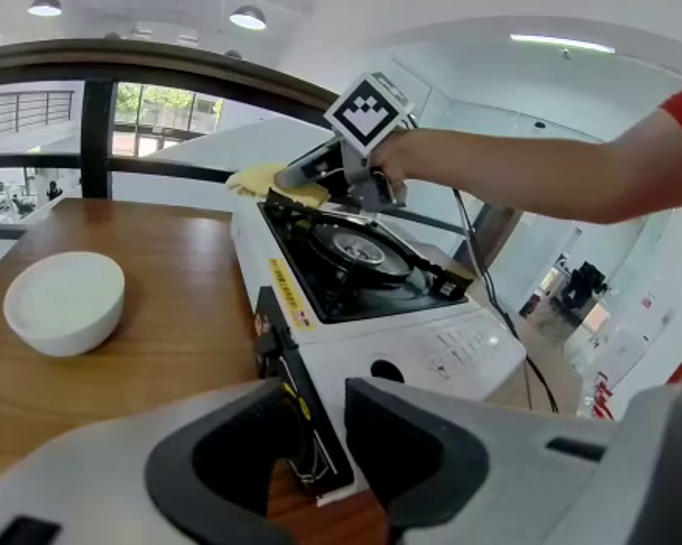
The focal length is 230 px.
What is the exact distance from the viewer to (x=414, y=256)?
30.2cm

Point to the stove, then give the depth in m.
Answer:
(363, 291), 0.205 m

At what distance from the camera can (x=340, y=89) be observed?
2.93 meters

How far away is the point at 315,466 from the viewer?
101mm

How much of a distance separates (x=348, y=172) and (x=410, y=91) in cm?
410.6

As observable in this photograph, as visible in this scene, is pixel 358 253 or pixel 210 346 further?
pixel 358 253

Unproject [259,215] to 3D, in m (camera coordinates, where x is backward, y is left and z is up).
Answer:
(-0.254, 0.093, 0.065)

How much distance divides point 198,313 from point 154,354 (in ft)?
0.19

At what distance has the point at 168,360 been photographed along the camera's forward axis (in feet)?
0.50

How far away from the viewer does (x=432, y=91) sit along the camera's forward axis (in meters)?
3.21

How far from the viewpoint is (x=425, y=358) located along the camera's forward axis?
0.528 ft

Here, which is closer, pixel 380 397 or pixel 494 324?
pixel 380 397

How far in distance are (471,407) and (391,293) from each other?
152mm

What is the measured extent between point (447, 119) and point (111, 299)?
4.81 m

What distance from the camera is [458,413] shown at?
70mm

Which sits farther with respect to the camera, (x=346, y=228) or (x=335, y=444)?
(x=346, y=228)

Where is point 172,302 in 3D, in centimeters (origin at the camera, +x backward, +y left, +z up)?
(-19.8, 16.6, -3.1)

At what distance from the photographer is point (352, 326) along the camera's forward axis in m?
0.16
